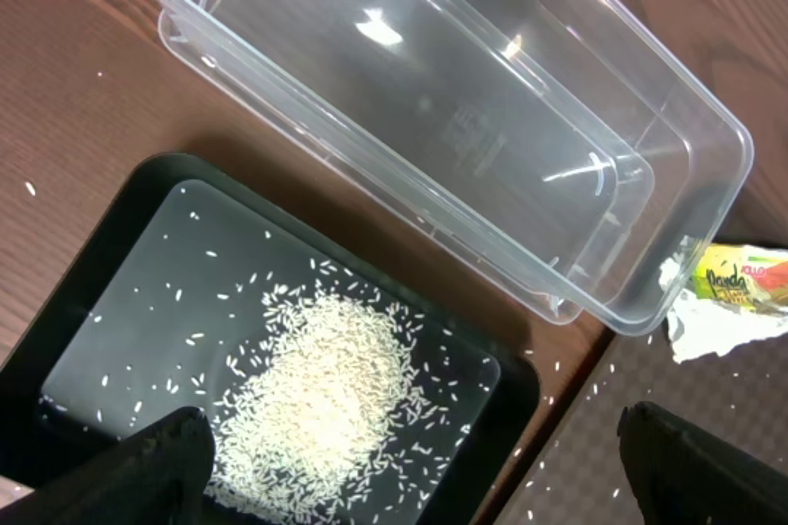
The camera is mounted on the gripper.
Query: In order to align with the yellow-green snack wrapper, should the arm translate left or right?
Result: right
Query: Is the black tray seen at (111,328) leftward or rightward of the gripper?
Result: left
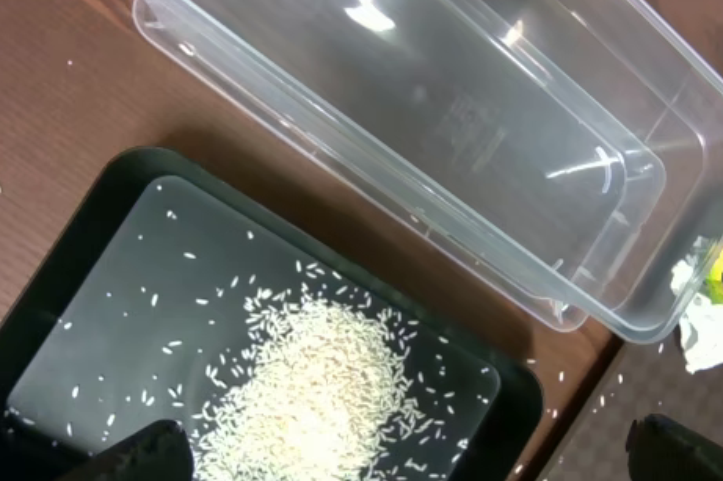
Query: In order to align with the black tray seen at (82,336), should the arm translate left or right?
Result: left
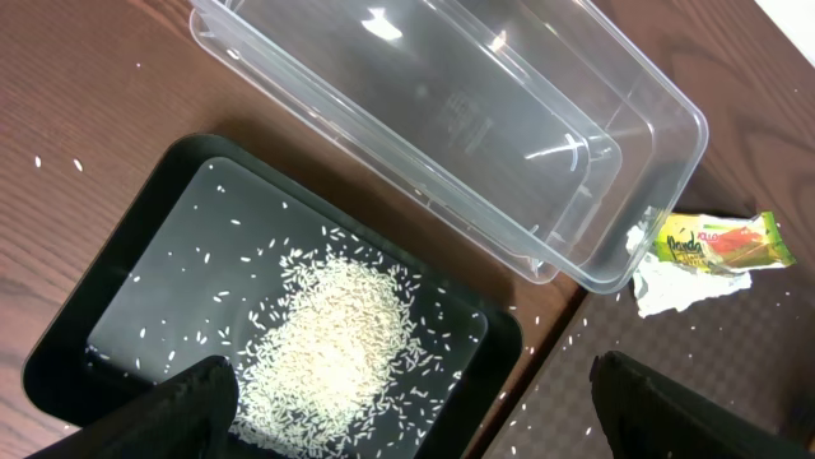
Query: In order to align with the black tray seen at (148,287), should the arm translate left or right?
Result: left
